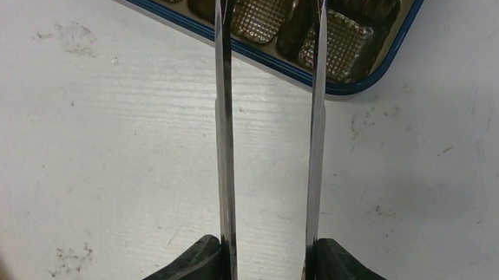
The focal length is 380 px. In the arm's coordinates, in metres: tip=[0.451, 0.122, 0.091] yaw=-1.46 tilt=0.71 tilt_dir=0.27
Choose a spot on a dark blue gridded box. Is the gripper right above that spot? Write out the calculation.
Dark blue gridded box: at (370, 13)
Where the gripper would land: (287, 204)
Gap right in the image ≈ 0.043 m
Gap up in the image ≈ 0.101 m
Image right, in the arm's axes = (cos(yaw), sin(yaw)) = (cos(-1.46), sin(-1.46)) = (0.111, -0.994)
Image up, in the arm's axes = (-sin(yaw), cos(yaw)) = (0.994, 0.111)
Move = gap right · image right + gap up · image up = 0.043 · (0.111, -0.994) + 0.101 · (0.994, 0.111) = (0.105, -0.032) m
Target = tip + move = (0.451, 0.122) + (0.105, -0.032) = (0.556, 0.090) m
Length of the move = √(0.105² + (-0.032)²) = 0.110 m
Lined up (within 0.02 m)? 0.110 ≥ 0.02, so no
